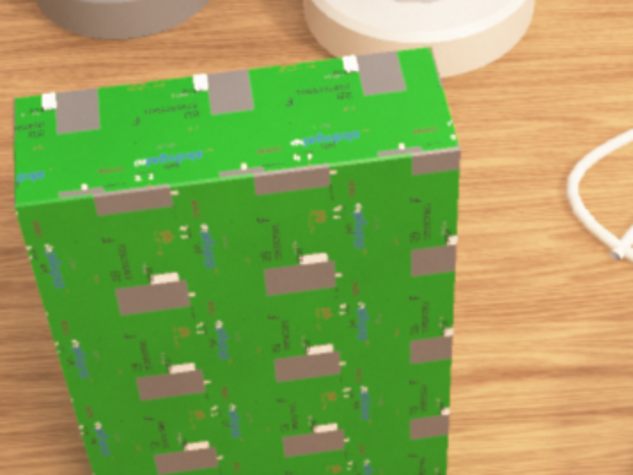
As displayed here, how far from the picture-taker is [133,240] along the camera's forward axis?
51.8 cm

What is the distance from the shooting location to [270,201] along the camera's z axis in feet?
1.683

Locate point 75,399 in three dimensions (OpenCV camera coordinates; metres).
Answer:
(-0.095, 0.064, 0.581)

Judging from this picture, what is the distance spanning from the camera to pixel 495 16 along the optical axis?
0.834 metres

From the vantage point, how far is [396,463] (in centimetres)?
64.7

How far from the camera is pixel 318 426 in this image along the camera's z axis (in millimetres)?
617

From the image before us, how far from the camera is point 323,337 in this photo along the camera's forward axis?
574 millimetres

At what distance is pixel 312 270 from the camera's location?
54.3cm

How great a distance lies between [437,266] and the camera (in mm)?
551
